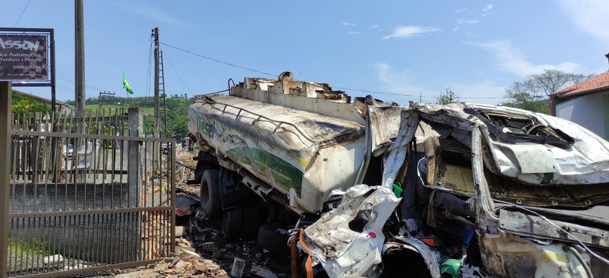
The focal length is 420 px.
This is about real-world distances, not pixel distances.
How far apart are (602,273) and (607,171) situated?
1329 millimetres

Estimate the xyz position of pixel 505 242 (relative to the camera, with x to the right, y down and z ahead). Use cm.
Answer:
(151, 78, 316)

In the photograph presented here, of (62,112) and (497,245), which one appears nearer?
(497,245)

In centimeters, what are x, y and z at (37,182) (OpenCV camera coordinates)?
(-315, 51, 496)

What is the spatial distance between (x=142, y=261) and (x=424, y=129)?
3.99 m

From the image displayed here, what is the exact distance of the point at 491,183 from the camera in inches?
155

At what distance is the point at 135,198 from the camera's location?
5629mm

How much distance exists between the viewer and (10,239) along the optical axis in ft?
15.1

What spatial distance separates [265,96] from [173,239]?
3479mm

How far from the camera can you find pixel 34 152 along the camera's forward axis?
5203mm

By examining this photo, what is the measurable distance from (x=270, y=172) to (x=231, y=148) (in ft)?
5.02

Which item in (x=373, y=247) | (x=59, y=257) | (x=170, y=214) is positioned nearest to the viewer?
(x=373, y=247)

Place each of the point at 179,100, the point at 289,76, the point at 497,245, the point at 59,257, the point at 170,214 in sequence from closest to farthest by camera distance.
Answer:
the point at 497,245
the point at 59,257
the point at 170,214
the point at 289,76
the point at 179,100

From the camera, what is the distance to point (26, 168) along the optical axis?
5215 millimetres

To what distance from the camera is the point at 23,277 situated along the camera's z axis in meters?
4.54

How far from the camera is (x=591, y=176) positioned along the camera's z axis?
12.7ft

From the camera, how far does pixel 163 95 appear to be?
28.8m

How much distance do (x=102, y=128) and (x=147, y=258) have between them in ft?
5.88

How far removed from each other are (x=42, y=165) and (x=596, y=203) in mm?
6118

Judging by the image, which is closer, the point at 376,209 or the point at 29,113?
the point at 376,209

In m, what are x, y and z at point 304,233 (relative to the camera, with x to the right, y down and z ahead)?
(0.00, 0.93, 4.14)

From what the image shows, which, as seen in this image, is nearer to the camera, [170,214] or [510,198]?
[510,198]

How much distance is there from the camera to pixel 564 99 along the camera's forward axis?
19406mm
